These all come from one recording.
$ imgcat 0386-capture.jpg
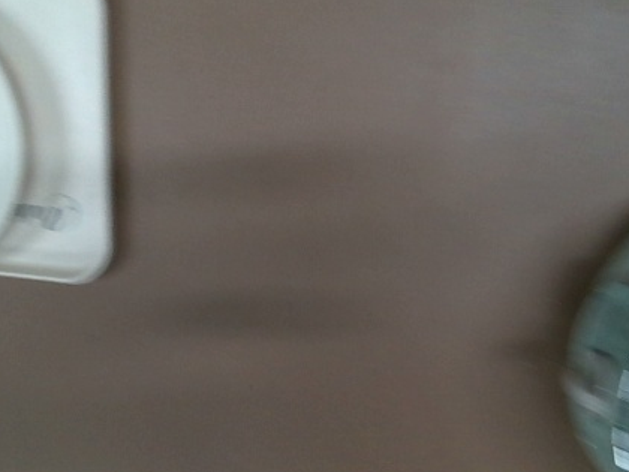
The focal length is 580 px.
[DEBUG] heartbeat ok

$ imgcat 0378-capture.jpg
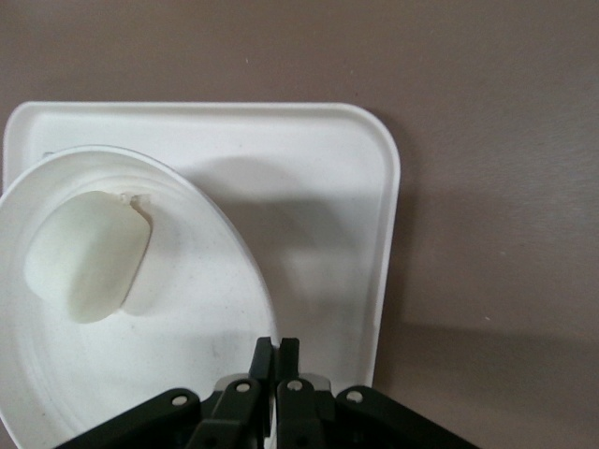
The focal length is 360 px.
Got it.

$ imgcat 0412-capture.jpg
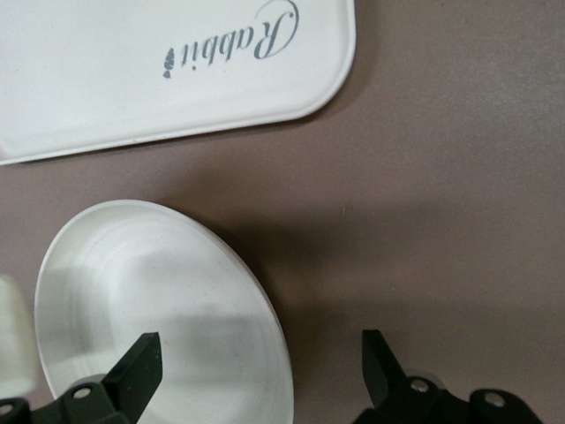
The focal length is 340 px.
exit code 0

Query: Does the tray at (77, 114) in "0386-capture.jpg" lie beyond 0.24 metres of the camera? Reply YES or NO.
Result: YES
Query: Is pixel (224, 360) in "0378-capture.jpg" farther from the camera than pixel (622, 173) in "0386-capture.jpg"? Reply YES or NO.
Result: NO
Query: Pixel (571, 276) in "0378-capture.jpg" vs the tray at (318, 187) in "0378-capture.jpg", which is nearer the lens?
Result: pixel (571, 276) in "0378-capture.jpg"
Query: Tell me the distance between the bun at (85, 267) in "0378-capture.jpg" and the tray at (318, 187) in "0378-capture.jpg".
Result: 0.121 metres
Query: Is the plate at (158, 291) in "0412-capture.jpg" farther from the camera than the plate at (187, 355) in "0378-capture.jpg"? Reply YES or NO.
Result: YES
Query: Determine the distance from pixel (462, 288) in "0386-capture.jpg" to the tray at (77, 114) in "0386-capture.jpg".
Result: 0.290 metres
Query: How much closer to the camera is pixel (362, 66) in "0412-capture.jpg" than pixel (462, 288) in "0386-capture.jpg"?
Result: 0.227 metres
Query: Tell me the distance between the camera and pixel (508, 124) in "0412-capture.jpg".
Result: 0.143 metres
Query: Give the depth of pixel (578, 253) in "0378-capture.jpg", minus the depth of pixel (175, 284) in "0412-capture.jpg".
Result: -0.061 metres
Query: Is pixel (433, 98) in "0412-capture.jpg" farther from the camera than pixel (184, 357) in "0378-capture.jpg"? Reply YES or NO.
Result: NO
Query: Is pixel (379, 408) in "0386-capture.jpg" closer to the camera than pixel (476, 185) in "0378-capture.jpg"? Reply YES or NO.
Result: NO
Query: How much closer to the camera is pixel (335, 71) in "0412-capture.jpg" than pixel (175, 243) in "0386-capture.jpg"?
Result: 0.254 metres
